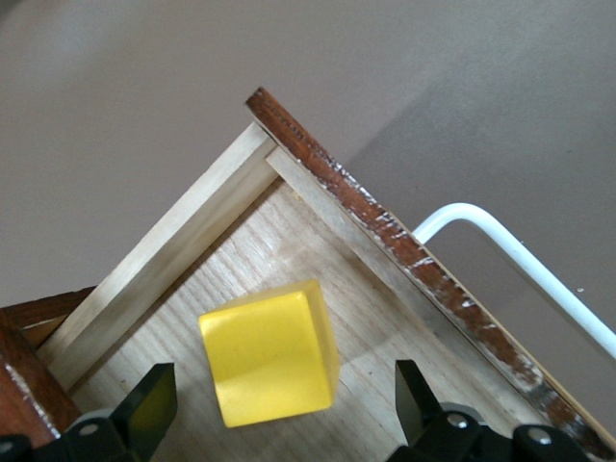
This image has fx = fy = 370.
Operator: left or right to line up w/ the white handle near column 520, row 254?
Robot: right
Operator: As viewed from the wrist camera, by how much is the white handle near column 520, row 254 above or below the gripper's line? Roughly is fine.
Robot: up by 5 centimetres
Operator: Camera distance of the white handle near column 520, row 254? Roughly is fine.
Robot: 16 centimetres
